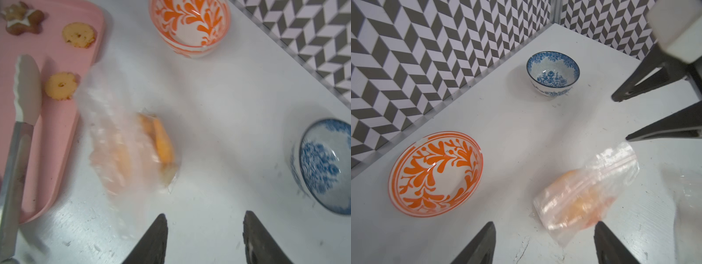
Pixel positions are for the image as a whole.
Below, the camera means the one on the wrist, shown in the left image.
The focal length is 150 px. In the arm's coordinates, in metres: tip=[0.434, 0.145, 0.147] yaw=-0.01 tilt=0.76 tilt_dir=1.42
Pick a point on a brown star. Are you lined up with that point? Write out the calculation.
Brown star: at (23, 22)
Where the gripper would land, going straight down: (187, 201)
Error right in the image ~ -0.256 m
Error up in the image ~ 0.239 m
Image right, in the arm's axes = (cos(yaw), sin(yaw)) = (cos(-0.01), sin(-0.01)) = (1.000, -0.010)
Image up, in the arm's axes = (-sin(yaw), cos(yaw)) = (0.010, 1.000)
Move = error right * image right + error up * image up = -0.256 * (1.000, -0.010) + 0.239 * (0.010, 1.000) = (-0.254, 0.242) m
Target = tip + move = (0.434, 0.145) + (-0.254, 0.242) = (0.180, 0.387) m
Length of the move = sqrt((-0.254)**2 + 0.242**2) = 0.351 m
Lined up (within 0.02 m)? 0.351 >= 0.02, so no
